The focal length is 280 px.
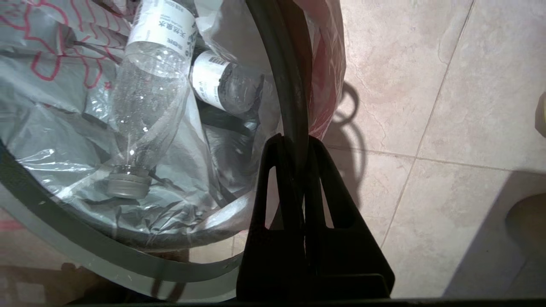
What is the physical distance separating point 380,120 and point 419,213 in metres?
0.22

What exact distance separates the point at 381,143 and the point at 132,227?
0.40 meters

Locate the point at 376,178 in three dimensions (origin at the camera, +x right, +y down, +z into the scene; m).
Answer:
(0.189, 0.045, 0.505)

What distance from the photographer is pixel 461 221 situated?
0.54 meters

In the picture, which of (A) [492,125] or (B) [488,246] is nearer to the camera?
(A) [492,125]

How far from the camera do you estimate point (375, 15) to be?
1.284 feet

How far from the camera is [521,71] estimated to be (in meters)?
0.41

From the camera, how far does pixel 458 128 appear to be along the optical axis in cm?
45.7

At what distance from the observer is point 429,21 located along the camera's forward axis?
389mm

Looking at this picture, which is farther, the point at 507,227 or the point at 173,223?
the point at 507,227

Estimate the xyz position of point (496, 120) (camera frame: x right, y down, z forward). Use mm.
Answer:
(365, -57, 448)

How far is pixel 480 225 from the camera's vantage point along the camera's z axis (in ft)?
1.77

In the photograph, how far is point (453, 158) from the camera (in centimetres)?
48.1

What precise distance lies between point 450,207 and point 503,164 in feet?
0.38

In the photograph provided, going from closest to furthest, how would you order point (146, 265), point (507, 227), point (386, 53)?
point (146, 265)
point (386, 53)
point (507, 227)

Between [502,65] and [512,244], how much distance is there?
380mm

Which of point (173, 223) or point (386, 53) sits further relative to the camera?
point (386, 53)

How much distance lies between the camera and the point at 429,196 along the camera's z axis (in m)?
0.52

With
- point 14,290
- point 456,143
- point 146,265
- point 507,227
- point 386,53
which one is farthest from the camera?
point 14,290

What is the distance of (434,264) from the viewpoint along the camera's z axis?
0.58m

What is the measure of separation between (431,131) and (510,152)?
0.489ft

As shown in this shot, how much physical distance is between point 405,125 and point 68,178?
18.07 inches

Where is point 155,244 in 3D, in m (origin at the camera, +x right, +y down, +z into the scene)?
(-0.086, 0.065, 0.200)
